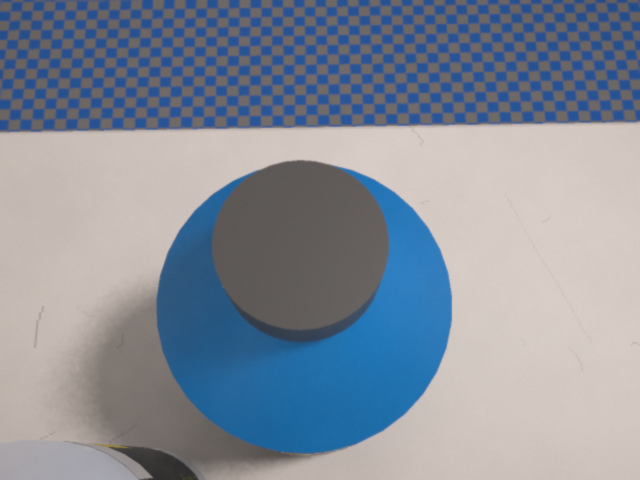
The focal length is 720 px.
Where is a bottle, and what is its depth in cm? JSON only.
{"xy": [307, 289], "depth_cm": 12.0}
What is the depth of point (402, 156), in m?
0.289
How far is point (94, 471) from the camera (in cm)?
14.6
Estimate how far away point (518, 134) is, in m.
0.292
